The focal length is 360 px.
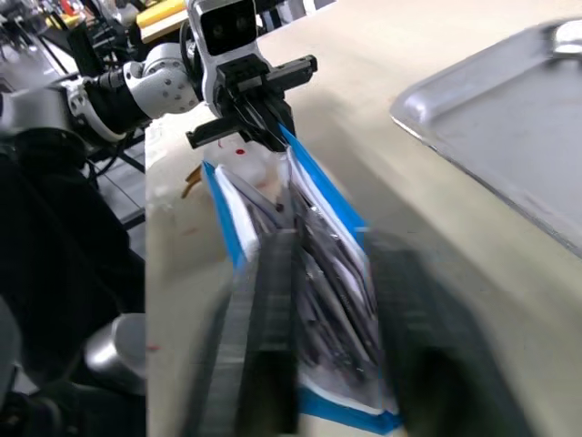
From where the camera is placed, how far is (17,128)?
33.0cm

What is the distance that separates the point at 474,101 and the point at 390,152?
9.4cm

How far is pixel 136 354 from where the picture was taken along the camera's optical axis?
0.389 metres

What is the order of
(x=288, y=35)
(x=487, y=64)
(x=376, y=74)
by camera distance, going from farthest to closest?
(x=288, y=35) → (x=376, y=74) → (x=487, y=64)

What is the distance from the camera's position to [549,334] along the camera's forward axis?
0.166 m

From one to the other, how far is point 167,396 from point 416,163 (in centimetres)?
23.8

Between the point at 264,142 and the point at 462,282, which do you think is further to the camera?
the point at 264,142

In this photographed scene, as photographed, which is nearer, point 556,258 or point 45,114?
point 556,258

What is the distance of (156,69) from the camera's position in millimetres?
344

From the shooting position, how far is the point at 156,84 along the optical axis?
34.7 cm

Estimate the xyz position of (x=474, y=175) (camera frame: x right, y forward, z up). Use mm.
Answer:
(130, 251, 28)

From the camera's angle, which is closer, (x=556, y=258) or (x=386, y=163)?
(x=556, y=258)

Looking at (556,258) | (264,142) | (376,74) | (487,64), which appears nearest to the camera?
(556,258)

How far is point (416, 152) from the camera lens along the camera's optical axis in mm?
292

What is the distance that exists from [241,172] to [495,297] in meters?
0.206

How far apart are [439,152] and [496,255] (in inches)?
4.19

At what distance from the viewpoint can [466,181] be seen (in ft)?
0.824

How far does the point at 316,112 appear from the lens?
40.3 cm

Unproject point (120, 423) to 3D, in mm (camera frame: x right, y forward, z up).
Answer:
(-161, 337, -198)

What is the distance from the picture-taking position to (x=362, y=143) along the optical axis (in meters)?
0.328

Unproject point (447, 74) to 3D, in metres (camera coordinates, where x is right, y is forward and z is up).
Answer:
(0.144, 0.326, 0.129)

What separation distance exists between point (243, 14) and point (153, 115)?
0.167m

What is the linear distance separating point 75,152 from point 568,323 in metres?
0.422
